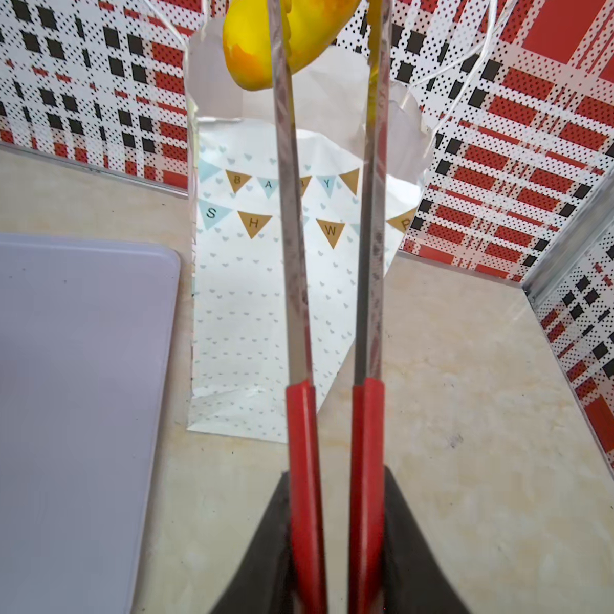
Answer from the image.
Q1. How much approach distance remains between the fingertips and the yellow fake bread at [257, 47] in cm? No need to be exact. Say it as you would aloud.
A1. fourteen centimetres

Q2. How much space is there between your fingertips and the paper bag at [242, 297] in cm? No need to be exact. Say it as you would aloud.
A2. fourteen centimetres

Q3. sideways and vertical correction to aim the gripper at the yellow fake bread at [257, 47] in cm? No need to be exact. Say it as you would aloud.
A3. four centimetres left and twelve centimetres up

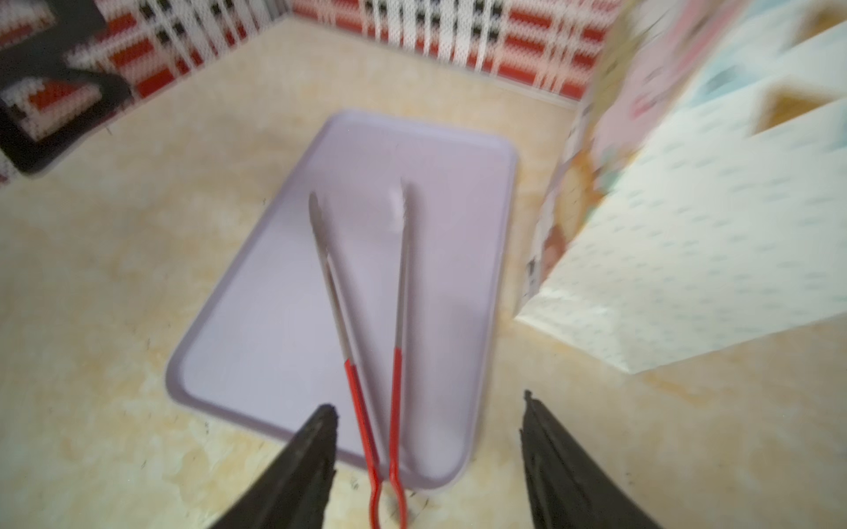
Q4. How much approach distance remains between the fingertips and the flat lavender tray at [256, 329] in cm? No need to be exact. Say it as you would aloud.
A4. sixteen centimetres

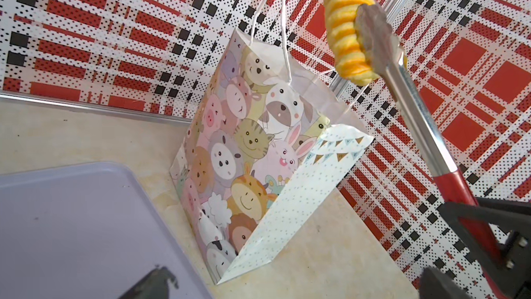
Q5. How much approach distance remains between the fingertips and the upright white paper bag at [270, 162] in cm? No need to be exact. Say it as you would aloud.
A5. twenty centimetres

